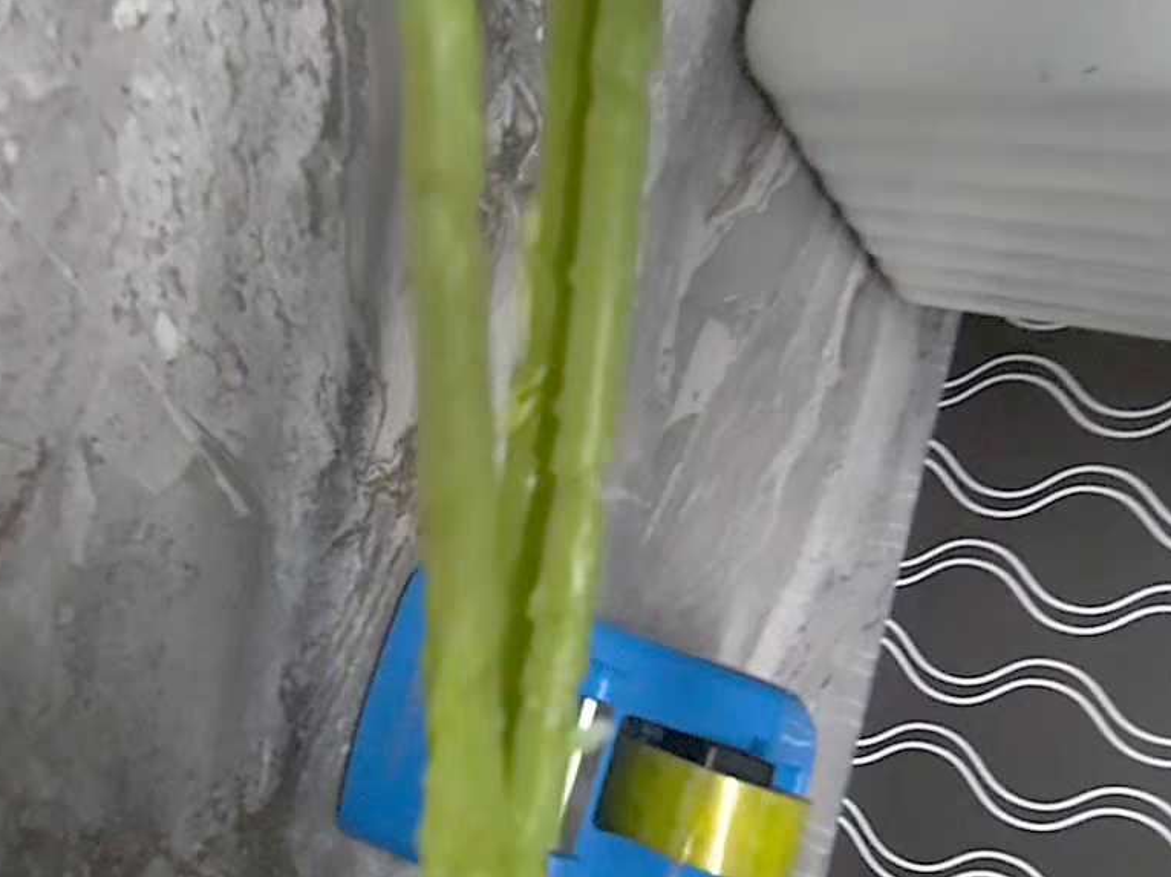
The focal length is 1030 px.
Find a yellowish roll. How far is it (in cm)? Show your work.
Position in the image: (724, 825)
Opposite edges: (606, 783), (799, 852)
Apparent size = √((799 - 606)² + (852 - 783)²) = 205 px
Physical size ≈ 4.3 cm
Distance = focal length · physical size / apparent size = 1030 · 4.3 / 205 = 21.6 cm
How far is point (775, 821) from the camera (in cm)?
21.1
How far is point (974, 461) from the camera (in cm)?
48.5
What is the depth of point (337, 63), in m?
0.160
